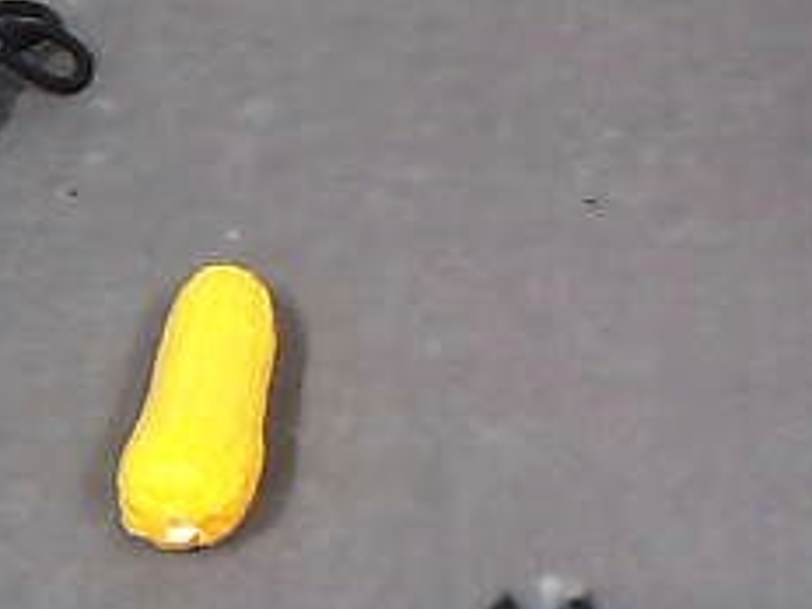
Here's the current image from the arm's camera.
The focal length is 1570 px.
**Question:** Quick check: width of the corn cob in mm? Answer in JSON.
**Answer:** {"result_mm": 44}

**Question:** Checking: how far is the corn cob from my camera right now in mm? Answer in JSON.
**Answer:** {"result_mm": 535}

